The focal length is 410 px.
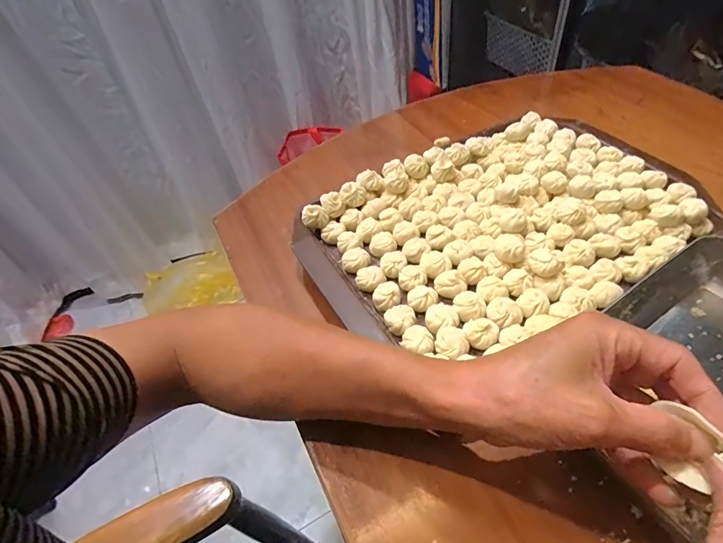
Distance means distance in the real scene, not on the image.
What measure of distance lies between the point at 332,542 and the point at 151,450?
0.558 metres

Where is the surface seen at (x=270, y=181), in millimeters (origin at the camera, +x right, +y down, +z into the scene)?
(-118, -120, 567)

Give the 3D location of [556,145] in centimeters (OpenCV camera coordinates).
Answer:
(24.5, -15.8, 49.9)

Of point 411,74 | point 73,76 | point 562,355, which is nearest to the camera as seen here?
point 562,355

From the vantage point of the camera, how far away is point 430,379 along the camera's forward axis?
0.778 ft

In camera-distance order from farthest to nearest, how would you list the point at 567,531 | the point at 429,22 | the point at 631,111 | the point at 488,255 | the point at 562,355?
the point at 429,22
the point at 631,111
the point at 488,255
the point at 567,531
the point at 562,355

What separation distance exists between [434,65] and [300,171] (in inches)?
40.30

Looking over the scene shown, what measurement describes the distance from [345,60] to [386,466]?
1.444 metres

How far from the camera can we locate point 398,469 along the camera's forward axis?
11.90 inches

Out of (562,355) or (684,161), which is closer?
(562,355)

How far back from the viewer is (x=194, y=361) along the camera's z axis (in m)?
0.310

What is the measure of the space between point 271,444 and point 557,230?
103.6 cm

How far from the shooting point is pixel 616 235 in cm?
40.6

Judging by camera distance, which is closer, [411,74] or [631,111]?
[631,111]

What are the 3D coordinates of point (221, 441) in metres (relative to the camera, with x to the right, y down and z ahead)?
(-0.389, 0.477, 1.210)

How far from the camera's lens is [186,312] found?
33.6cm

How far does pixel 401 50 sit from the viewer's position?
1425 mm

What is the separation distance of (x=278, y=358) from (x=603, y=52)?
1068 mm

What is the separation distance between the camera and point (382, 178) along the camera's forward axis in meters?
0.496

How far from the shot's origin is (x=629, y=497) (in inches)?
10.50

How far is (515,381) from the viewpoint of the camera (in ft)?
0.694

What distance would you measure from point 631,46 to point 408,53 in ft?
2.379
